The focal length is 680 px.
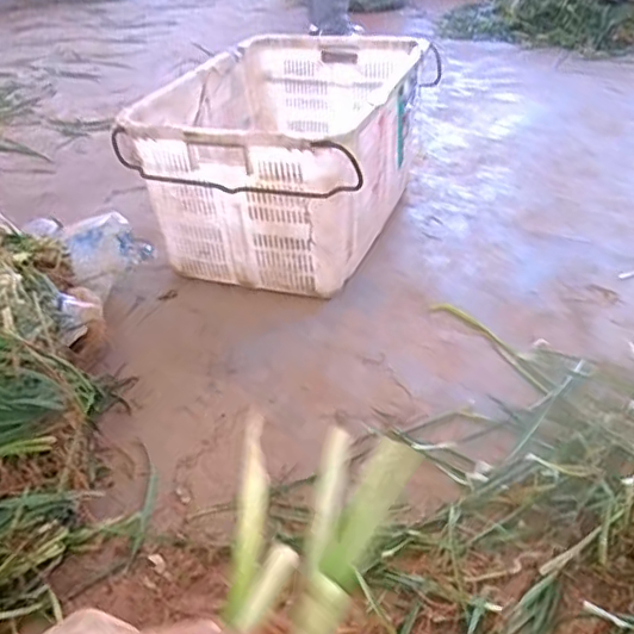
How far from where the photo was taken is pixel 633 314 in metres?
1.26

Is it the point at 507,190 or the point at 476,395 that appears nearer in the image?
the point at 476,395

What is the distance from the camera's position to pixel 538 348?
1.19 metres

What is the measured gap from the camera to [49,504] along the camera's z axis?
2.743 ft

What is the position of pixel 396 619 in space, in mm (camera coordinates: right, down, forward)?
(93, 356, 798)

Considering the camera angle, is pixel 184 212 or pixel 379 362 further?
pixel 184 212

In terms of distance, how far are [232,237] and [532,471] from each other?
2.385 ft

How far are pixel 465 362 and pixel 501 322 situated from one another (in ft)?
0.51

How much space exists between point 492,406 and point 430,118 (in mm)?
1384

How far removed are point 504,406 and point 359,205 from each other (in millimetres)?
476

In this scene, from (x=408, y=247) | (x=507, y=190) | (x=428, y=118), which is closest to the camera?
(x=408, y=247)

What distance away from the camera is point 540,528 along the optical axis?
86.7 cm

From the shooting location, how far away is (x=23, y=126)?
2.37 meters

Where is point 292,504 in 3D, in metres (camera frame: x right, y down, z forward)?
(-0.034, 0.262, 0.946)

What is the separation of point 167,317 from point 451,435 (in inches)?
24.36

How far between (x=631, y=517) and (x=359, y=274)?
0.72 m

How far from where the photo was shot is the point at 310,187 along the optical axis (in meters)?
1.21

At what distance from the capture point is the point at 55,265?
1.22 m

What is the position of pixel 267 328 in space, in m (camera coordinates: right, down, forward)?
(-0.092, 0.021, 1.261)

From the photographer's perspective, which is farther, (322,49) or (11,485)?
(322,49)

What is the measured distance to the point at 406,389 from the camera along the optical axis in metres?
1.12

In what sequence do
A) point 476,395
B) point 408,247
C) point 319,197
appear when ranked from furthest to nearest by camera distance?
point 408,247 > point 319,197 > point 476,395

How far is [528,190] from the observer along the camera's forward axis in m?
1.74
